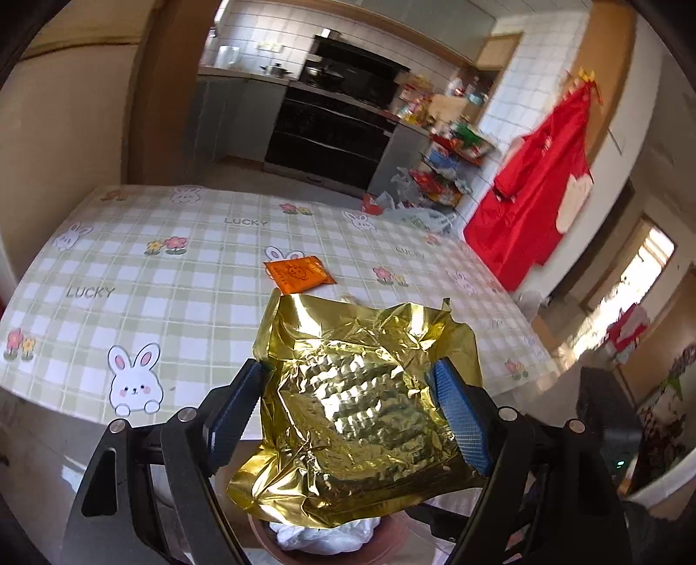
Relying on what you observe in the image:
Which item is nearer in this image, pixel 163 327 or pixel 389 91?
pixel 163 327

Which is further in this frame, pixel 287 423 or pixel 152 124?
pixel 152 124

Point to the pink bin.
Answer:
(391, 539)

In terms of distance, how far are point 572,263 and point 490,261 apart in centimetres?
55.0

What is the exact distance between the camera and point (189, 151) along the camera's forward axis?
1083mm

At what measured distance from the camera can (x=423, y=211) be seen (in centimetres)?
149.8

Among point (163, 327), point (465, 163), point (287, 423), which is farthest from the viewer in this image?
point (465, 163)

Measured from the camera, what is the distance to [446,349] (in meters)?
0.131

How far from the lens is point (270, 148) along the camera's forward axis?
1.869 meters

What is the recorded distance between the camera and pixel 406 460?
0.095m

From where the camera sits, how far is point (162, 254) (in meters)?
0.364

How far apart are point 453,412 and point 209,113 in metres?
1.653

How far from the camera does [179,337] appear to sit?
0.928ft

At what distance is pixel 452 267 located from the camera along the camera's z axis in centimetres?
72.0

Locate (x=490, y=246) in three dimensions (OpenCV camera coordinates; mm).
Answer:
(654, -194, 1076)

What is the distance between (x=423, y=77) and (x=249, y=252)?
2.522 meters

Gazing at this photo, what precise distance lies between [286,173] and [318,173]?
26.0 centimetres

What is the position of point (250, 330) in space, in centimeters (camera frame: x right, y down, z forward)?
(-12.6, 5.4, 33.6)

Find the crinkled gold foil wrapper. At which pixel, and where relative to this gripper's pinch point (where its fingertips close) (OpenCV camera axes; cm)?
[360,409], offset (0.6, 1.4, -2.9)
